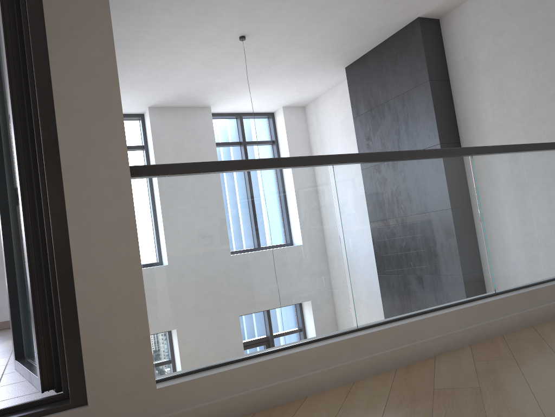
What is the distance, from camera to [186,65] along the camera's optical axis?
591cm

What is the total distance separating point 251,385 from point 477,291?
1.51 metres

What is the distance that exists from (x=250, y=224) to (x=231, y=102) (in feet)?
18.8

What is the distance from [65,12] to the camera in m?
1.91

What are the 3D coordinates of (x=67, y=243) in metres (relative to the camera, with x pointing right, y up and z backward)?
(-0.80, -0.13, -1.83)

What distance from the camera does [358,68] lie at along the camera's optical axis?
654 cm

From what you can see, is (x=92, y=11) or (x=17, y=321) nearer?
(x=92, y=11)

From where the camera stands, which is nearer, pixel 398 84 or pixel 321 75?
pixel 398 84

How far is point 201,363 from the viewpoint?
6.75 feet

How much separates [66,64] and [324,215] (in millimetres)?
1334

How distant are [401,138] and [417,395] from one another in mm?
4391

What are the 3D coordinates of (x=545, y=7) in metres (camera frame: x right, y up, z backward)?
(2.50, 1.87, -4.48)

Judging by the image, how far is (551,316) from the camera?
2900 mm

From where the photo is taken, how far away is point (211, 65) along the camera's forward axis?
237 inches

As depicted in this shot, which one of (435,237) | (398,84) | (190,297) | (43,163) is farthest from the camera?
(398,84)

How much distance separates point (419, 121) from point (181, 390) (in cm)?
457

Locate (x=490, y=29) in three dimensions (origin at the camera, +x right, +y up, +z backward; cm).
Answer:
(222, 187, -503)

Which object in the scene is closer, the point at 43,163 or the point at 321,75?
the point at 43,163

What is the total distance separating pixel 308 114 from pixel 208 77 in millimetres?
2477

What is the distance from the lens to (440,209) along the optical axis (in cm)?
276

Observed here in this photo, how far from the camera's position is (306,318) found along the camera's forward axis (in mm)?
2302

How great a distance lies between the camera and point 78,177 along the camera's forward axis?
185 cm

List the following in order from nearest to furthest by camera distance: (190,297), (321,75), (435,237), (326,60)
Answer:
(190,297) < (435,237) < (326,60) < (321,75)
